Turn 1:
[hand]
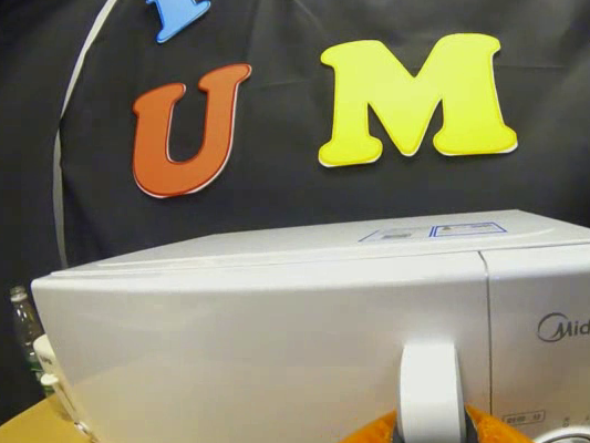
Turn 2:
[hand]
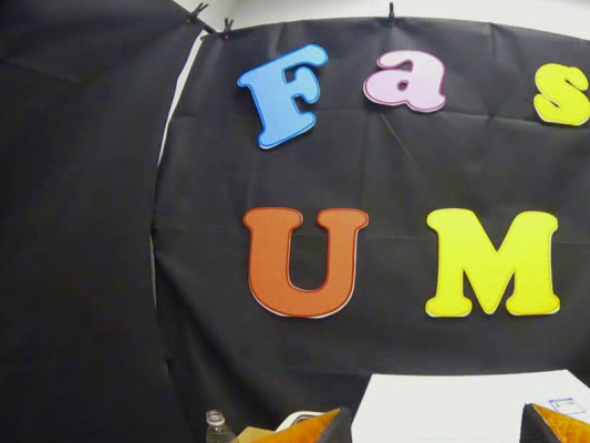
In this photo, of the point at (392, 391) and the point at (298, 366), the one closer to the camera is the point at (392, 391).
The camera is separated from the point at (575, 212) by 67.2 cm.
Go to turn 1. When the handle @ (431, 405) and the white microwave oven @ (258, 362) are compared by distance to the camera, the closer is the handle.
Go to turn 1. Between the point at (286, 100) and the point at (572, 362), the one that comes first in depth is the point at (572, 362).
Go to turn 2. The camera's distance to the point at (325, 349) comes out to 78.5 cm.
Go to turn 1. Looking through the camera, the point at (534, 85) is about 48.5 cm away.
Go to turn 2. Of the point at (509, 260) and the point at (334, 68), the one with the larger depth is the point at (334, 68).
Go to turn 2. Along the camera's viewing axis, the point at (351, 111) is 86.7 cm out.
